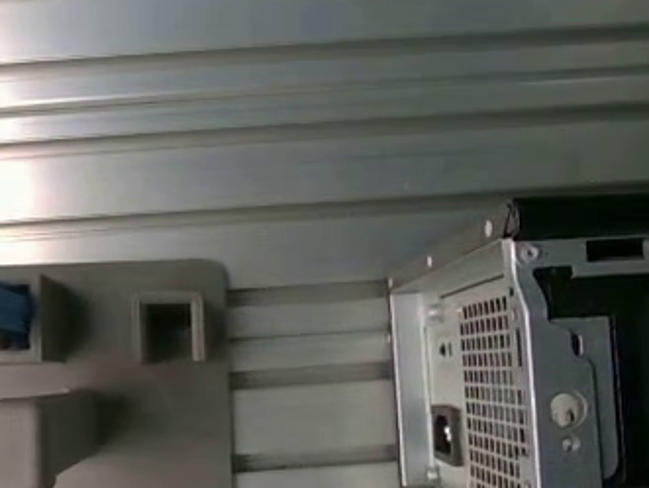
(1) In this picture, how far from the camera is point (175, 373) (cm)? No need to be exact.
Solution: 36 centimetres
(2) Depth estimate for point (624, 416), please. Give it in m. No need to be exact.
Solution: 0.21 metres
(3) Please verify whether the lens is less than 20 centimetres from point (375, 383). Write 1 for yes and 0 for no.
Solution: 0
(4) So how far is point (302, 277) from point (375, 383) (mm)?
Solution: 62 millimetres
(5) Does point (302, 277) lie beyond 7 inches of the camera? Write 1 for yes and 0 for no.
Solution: 1
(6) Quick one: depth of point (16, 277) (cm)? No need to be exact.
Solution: 32 centimetres
